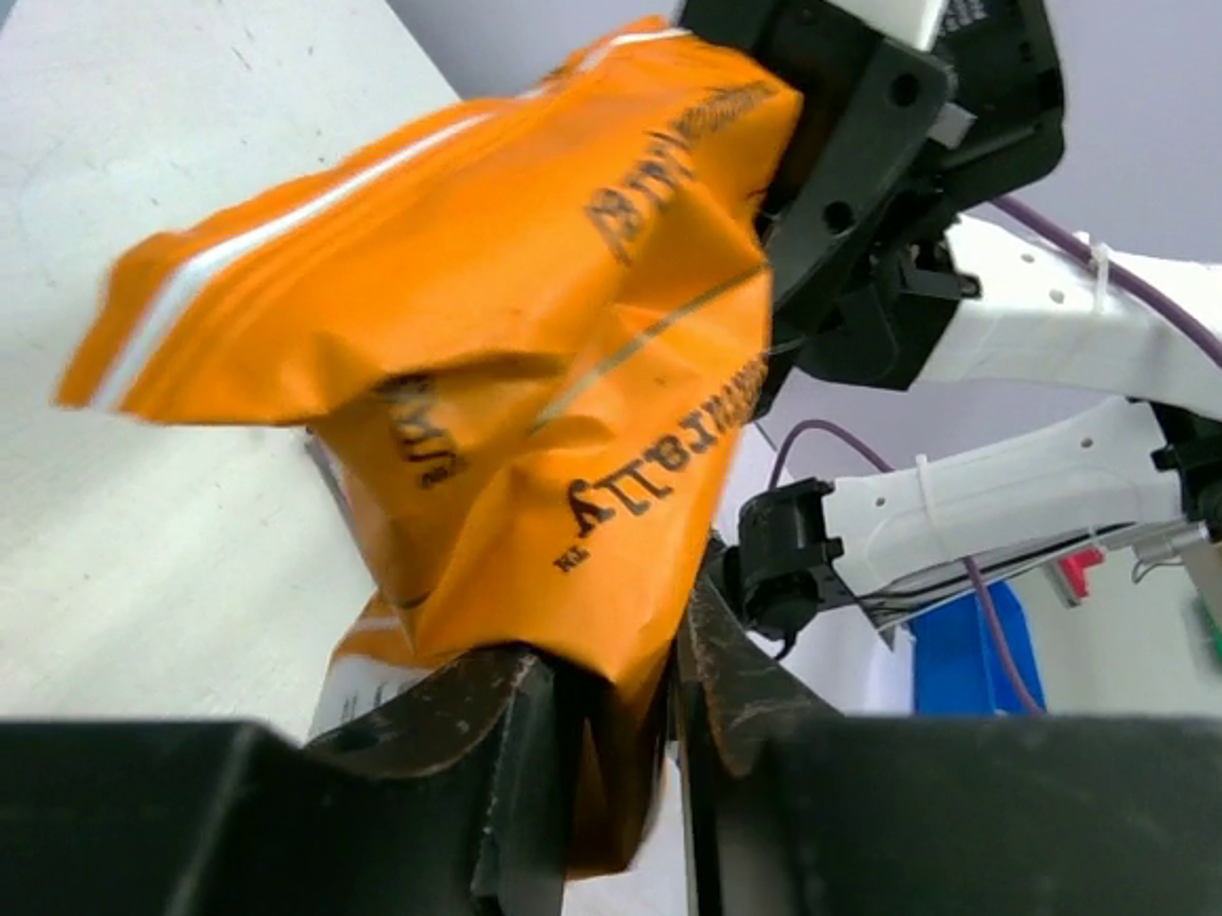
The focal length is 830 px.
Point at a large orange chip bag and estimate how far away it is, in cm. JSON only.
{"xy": [509, 309], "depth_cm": 10.6}
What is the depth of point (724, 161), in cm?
14.8
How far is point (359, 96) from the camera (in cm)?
56.4
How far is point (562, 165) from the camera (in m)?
0.120
